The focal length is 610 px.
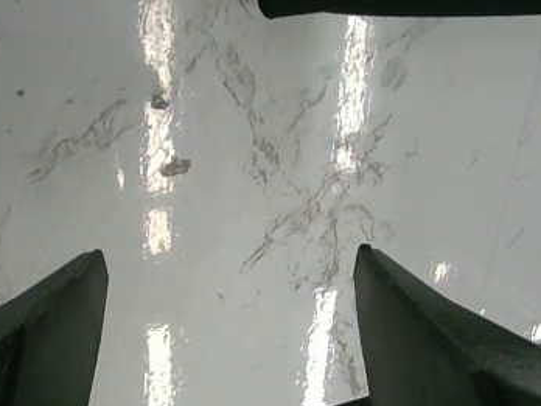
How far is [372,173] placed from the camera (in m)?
0.258

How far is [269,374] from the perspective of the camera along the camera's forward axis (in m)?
0.280

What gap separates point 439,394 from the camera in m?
0.090

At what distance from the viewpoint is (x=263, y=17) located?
0.679 feet

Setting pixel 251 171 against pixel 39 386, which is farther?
pixel 251 171

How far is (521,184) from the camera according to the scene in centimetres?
30.4

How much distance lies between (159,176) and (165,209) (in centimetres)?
1.3

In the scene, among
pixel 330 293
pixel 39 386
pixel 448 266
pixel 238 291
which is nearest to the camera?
pixel 39 386

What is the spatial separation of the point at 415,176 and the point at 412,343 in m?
0.175

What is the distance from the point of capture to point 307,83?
22.5cm

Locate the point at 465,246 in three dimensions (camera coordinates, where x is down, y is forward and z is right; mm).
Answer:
(21, 304, 95)

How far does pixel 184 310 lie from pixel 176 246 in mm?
30

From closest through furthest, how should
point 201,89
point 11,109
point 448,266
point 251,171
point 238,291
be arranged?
point 11,109
point 201,89
point 251,171
point 238,291
point 448,266

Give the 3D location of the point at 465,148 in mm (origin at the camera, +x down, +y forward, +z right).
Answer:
(-24, 276, 87)

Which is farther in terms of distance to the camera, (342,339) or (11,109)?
(342,339)

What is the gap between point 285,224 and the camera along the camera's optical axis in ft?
0.815

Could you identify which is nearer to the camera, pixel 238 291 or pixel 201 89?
pixel 201 89

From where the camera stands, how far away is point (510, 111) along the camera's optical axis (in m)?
0.279

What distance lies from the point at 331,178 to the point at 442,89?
0.060 metres

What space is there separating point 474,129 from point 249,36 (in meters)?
0.121

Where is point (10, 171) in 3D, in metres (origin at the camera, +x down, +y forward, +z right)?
(-0.010, 0.189, -0.083)

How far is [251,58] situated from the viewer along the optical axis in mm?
211

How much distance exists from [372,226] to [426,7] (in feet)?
0.329
